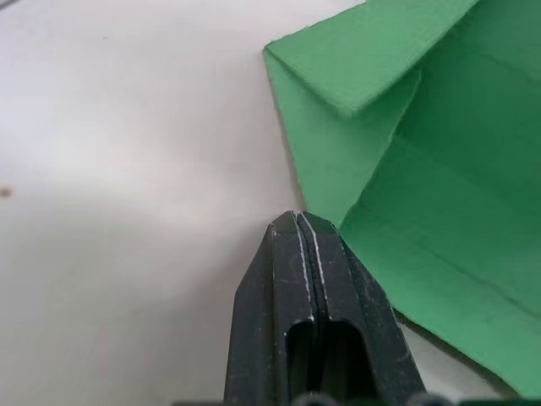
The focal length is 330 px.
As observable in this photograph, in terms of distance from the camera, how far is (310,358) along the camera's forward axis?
60 mm

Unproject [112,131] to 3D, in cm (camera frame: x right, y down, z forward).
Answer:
(-5.2, -2.3, 10.9)

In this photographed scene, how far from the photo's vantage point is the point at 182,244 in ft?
0.31

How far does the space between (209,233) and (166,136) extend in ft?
0.12

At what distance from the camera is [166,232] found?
9.5 centimetres

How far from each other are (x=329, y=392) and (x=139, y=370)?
0.04 meters

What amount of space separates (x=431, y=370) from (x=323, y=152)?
6.7cm

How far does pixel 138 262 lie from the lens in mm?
89

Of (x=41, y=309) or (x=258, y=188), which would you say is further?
(x=258, y=188)

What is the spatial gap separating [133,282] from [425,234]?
0.274ft

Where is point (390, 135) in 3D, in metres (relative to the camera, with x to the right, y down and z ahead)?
(0.039, -0.021, 0.107)

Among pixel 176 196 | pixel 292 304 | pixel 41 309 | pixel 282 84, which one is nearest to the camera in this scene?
pixel 292 304

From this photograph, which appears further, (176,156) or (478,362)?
(176,156)

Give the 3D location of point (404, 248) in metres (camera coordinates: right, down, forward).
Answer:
(0.039, 0.013, 0.096)

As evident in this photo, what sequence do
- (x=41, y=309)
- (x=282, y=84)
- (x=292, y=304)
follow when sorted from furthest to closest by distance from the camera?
(x=282, y=84) > (x=41, y=309) > (x=292, y=304)

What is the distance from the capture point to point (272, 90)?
0.414 feet

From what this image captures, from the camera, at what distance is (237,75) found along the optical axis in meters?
0.13

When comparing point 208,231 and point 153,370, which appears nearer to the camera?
point 153,370

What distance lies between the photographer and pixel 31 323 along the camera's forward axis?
78 mm

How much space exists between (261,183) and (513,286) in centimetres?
7.8

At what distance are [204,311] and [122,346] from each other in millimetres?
20

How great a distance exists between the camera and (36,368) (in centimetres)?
7.3

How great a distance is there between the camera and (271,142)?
114 millimetres
